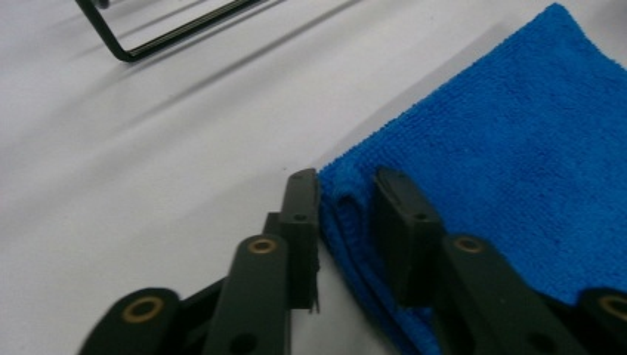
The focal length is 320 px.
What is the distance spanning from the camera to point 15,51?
0.403 ft

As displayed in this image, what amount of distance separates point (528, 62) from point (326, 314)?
0.436 feet

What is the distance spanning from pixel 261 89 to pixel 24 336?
0.11 metres

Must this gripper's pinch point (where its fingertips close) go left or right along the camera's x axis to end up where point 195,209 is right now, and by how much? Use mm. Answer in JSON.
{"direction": "left", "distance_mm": 50}

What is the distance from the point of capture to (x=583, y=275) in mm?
97

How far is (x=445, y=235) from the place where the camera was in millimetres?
72

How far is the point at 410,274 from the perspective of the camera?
0.242 ft

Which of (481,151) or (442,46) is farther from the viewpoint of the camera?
(442,46)

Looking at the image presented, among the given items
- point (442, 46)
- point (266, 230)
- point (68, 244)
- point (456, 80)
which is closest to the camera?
point (266, 230)

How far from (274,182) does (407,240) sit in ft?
0.19

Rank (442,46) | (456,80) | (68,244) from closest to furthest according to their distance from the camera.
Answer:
(68,244)
(456,80)
(442,46)

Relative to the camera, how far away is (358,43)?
0.15 meters

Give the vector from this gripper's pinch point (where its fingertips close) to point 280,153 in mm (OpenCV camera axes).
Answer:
(-22, -17, 8)

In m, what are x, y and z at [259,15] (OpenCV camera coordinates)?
(-0.025, -0.074, 0.145)

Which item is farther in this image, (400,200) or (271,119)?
(271,119)

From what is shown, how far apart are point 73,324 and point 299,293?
0.07 m

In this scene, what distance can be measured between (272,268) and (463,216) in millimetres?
67

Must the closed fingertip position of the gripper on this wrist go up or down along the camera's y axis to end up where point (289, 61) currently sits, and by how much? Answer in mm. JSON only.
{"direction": "up", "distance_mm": 58}

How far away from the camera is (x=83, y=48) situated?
127 mm

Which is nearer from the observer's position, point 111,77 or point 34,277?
point 34,277

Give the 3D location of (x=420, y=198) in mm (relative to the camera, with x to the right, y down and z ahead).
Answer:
(27, 5, 82)

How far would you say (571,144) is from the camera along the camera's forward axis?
0.12 m

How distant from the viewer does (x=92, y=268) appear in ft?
0.33

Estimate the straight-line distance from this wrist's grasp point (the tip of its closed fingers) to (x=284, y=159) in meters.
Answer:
0.03

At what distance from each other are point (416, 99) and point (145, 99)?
11.0 cm

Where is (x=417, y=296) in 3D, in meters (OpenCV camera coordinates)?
(0.024, 0.028, 0.075)

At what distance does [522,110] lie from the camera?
12.7 centimetres
